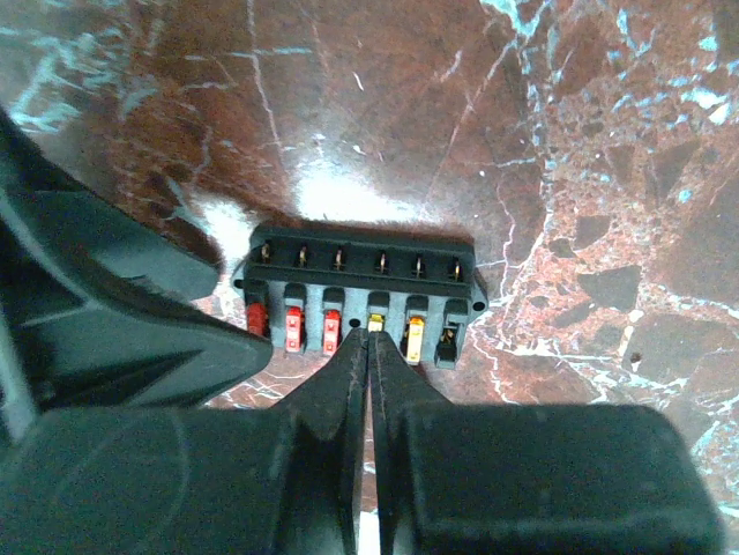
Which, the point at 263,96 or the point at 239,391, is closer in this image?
the point at 263,96

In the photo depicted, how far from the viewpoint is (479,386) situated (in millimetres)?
235

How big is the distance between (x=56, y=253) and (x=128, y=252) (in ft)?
0.272

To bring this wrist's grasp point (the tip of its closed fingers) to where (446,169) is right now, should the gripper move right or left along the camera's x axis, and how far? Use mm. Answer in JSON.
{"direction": "right", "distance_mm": 34}

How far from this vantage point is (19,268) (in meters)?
0.096

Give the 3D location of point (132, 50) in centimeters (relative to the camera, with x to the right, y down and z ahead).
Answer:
(-8.3, -7.9, 15.4)

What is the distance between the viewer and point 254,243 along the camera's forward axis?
18.6 centimetres

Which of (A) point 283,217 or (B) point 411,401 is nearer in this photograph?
(B) point 411,401

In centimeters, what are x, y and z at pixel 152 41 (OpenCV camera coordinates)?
(-7.5, -8.2, 15.2)

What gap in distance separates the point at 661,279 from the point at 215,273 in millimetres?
193

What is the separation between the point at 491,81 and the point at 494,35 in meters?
0.014

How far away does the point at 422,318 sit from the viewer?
173 millimetres

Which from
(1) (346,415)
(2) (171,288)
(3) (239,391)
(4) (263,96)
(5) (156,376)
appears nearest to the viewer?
(1) (346,415)

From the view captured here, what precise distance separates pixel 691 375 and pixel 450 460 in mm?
246

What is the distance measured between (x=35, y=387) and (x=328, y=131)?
4.69 inches

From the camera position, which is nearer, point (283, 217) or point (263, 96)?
point (263, 96)

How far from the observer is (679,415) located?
23.8 cm

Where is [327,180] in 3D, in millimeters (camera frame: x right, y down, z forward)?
(-18, -39, 177)

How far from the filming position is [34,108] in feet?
0.549

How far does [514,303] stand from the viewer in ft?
0.670

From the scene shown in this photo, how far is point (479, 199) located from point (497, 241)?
21mm

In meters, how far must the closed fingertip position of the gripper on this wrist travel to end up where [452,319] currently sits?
0.044

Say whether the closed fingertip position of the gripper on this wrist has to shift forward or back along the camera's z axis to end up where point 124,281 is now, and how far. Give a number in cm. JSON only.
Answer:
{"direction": "back", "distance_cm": 3.3}

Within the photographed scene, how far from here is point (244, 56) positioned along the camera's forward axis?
15.4 centimetres

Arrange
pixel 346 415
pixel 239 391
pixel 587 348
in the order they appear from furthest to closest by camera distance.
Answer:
pixel 239 391
pixel 587 348
pixel 346 415

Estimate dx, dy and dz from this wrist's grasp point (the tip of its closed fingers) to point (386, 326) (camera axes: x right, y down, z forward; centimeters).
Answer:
(1.1, 0.0, 3.1)

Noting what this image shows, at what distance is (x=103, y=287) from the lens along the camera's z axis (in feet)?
0.340
